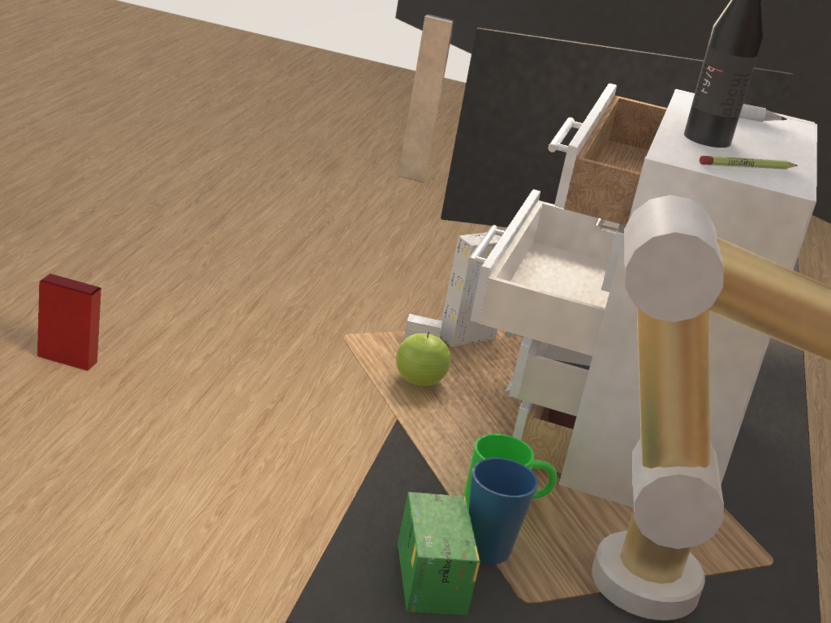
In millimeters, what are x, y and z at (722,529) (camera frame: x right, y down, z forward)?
(403, 286, 1610)

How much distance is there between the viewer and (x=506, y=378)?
6.147 ft

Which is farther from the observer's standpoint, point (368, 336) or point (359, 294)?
point (359, 294)

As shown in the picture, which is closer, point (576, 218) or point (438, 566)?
point (438, 566)

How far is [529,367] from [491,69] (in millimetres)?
558

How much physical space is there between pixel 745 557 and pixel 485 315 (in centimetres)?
45.2

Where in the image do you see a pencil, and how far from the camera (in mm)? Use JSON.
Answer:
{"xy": [746, 162], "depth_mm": 1459}

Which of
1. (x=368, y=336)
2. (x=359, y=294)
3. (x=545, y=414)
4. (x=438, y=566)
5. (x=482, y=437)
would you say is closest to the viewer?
(x=438, y=566)

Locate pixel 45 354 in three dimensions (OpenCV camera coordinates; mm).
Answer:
(-969, 111, 3212)

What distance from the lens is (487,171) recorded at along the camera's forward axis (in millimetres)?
2004

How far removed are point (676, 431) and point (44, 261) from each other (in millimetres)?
2769

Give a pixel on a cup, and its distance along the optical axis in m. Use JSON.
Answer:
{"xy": [498, 509], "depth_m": 1.418}

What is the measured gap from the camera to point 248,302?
3.69m

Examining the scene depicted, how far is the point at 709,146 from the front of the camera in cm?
151.6

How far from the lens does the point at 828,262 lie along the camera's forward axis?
15.672 feet

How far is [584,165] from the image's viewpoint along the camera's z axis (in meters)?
1.47

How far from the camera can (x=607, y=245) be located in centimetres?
183.0

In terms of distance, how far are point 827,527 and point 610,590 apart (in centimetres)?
189.3

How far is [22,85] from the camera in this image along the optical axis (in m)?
5.05
